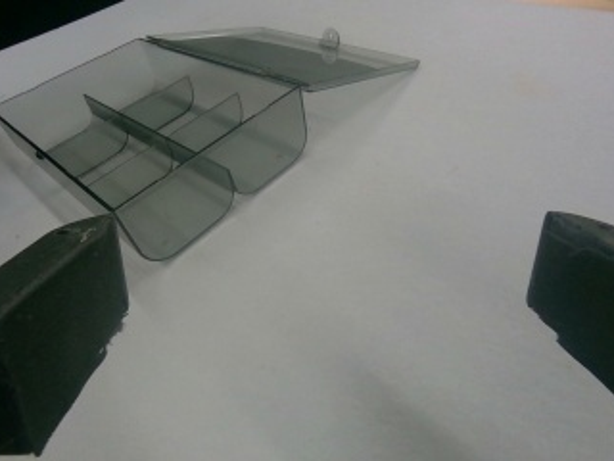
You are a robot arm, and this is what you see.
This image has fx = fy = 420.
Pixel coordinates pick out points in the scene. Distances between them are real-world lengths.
spatial distance the spot at pixel (327, 327) to the spot at pixel (35, 363) - 124 millimeters
sensor-to-spot at pixel (591, 335) distance - 76 millimeters
range to the spot at pixel (35, 363) - 60 millimeters
nearer item, the spot at pixel (327, 327) vs the spot at pixel (292, 181) - the spot at pixel (327, 327)
farther of the spot at pixel (440, 194) and the spot at pixel (98, 152) - the spot at pixel (98, 152)
camera range to the spot at pixel (83, 206) - 256 millimeters
the spot at pixel (591, 335) distance from the spot at pixel (98, 152) - 303 millimeters
